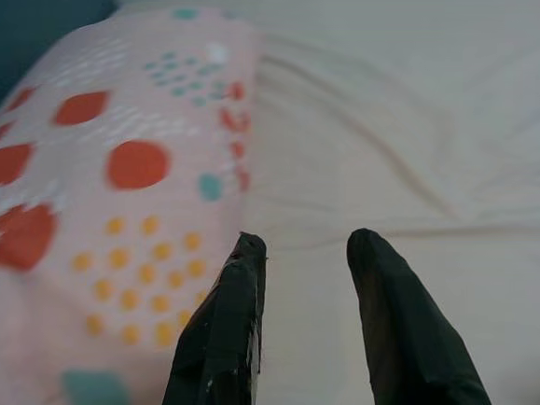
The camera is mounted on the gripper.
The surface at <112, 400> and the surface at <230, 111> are 314 mm apart.
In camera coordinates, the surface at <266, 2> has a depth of 845 mm.
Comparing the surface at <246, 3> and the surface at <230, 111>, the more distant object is the surface at <246, 3>.
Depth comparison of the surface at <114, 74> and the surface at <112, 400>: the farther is the surface at <114, 74>.
